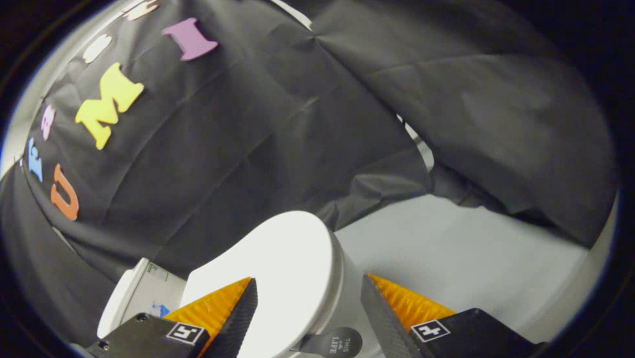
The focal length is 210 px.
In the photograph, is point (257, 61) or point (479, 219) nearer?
point (479, 219)

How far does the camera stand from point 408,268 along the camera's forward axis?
549mm

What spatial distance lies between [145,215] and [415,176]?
134.0cm

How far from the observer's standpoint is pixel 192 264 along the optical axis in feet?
3.15

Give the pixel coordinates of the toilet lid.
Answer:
(279,272)

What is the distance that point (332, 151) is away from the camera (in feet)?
3.05

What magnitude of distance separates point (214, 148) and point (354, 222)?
744 millimetres

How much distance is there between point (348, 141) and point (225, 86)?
59.3 cm

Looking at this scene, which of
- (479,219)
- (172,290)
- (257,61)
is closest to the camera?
(172,290)

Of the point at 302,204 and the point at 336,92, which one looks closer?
the point at 336,92

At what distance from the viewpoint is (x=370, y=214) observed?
0.93 meters

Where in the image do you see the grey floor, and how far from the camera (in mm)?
[461,252], 467 mm

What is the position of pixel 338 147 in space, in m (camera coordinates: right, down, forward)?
(0.095, -0.161, 0.916)

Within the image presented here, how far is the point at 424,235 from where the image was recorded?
62.9cm

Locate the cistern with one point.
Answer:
(140, 291)

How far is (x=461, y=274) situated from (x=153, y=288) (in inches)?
33.17

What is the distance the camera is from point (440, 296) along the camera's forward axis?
39.0 centimetres

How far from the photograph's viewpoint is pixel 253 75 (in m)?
0.74

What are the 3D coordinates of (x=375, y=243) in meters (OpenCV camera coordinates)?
(0.224, 0.280, 0.746)

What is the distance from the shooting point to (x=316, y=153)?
0.94 metres
